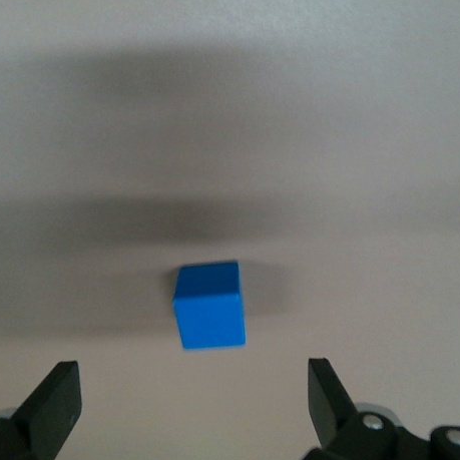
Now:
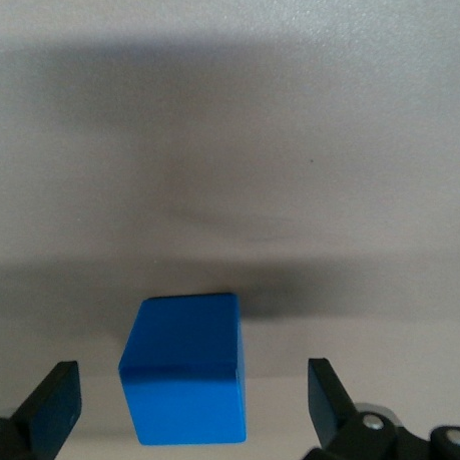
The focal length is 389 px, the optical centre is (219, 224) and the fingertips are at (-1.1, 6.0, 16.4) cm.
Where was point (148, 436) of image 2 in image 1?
[188, 341]
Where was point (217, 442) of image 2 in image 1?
[227, 345]
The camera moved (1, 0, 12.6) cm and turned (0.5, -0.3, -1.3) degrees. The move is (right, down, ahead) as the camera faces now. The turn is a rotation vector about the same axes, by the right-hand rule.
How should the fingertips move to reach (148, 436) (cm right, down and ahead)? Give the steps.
Match in image 1: (188, 341)
Lens distortion: small
Without the rotation = (188, 341) rotated by (-0.5, 0.3, 1.3) degrees = (187, 344)
Parallax in y = 344 − 436 = -92 px
Pixels from centre = 344 − 224 = 120 px
Depth = (focal length × move down − pixels from centre × move ahead) ÷ parallax = (389 × 0 − 120 × 12.6) ÷ (-92) = (0 − 1512) ÷ (-92) = -1512 ÷ (-92) = 16.4 cm
Right of the camera = (x − centre x) × depth ÷ focal length = (148 − 219) × 16.4 ÷ 389 = -3.0 cm
Down from the camera = (y − centre y) × depth ÷ focal length = (436 − 224) × 16.4 ÷ 389 = 8.9 cm
Offset = (right, down, depth) − fingertips = (-3.0, 8.9, 16.4) − (-1.1, 6.0, 16.4) = (-1.9, 2.9, 0.0) cm
Between the fingers? no
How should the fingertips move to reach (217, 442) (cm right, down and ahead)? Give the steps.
Match in image 1: (227, 345)
Lens distortion: small
Without the rotation = (227, 345) rotated by (-0.5, 0.3, 1.3) degrees = (226, 349)
Parallax in y = 349 − 442 = -93 px
Pixels from centre = 349 − 224 = 125 px
Depth = (focal length × move down − pixels from centre × move ahead) ÷ parallax = (389 × 0 − 125 × 12.6) ÷ (-93) = (0 − 1575) ÷ (-93) = -1575 ÷ (-93) = 16.9 cm
Right of the camera = (x − centre x) × depth ÷ focal length = (217 − 219) × 16.9 ÷ 389 = -0.1 cm
Down from the camera = (y − centre y) × depth ÷ focal length = (442 − 224) × 16.9 ÷ 389 = 9.5 cm
Offset = (right, down, depth) − fingertips = (-0.1, 9.5, 16.9) − (-1.1, 6.0, 16.4) = (1.0, 3.5, 0.5) cm
Between the fingers? no
